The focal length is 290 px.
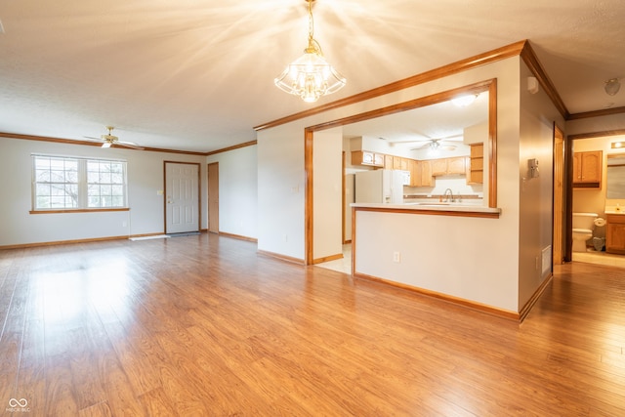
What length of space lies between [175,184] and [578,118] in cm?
930

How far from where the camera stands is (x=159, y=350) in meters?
2.12

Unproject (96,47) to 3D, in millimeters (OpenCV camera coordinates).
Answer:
(-1913, -1425, 2529)

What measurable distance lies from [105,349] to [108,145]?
16.1 feet

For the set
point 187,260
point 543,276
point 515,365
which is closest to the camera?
point 515,365

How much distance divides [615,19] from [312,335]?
3339 mm

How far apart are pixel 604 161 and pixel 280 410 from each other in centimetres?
773

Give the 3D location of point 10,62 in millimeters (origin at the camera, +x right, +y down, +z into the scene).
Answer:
(-2938, -1414, 2779)

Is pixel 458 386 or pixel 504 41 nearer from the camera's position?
pixel 458 386

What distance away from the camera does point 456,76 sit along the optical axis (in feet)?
9.53

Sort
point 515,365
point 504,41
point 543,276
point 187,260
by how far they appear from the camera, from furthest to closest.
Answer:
1. point 187,260
2. point 543,276
3. point 504,41
4. point 515,365

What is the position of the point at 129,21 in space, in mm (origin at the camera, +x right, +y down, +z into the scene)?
(-1376, -1401, 2148)

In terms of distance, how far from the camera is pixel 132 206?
7703 millimetres

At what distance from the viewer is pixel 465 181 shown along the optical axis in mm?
7262

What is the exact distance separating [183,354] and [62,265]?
13.7 feet

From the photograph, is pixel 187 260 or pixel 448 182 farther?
pixel 448 182

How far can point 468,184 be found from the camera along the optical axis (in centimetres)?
699

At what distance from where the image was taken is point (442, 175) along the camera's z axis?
763 centimetres

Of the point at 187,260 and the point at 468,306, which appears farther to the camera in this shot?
the point at 187,260

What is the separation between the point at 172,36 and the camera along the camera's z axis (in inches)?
93.1

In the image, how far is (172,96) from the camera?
12.5ft

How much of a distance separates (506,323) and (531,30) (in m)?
2.45

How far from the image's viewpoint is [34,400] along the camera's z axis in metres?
1.58
